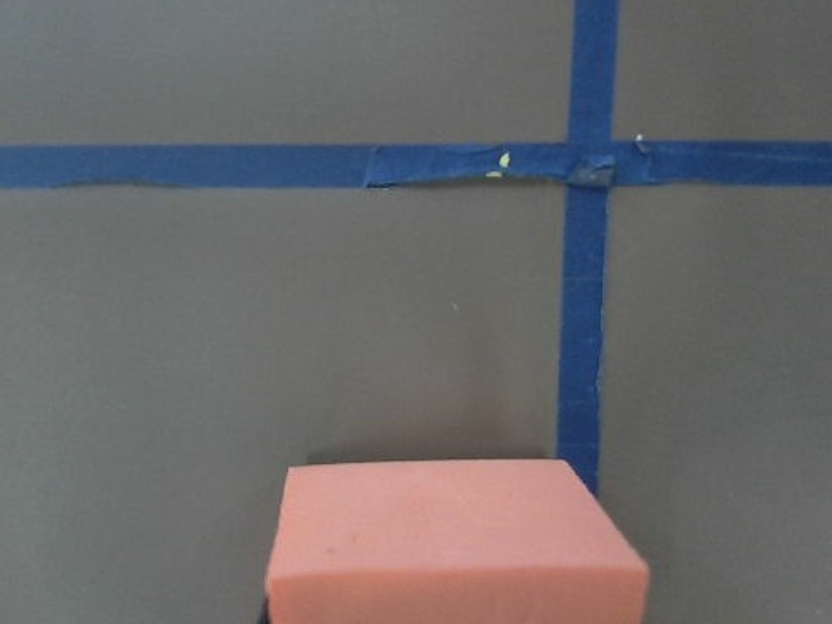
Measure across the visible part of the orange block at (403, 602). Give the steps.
Real size ~ 5.7 cm
Edges: (270, 602), (643, 602)
Size in the image = 643 - 270 = 373 px
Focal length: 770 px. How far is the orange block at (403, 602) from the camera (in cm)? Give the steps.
Distance = focal length * real size / size in the image = 770 * 5.7 / 373 = 11.8 cm
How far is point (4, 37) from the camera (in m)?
0.179
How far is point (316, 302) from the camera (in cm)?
18.0
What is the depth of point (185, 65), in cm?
17.8
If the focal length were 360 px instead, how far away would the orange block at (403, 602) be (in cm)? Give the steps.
Distance = focal length * real size / size in the image = 360 * 5.7 / 373 = 5.5 cm
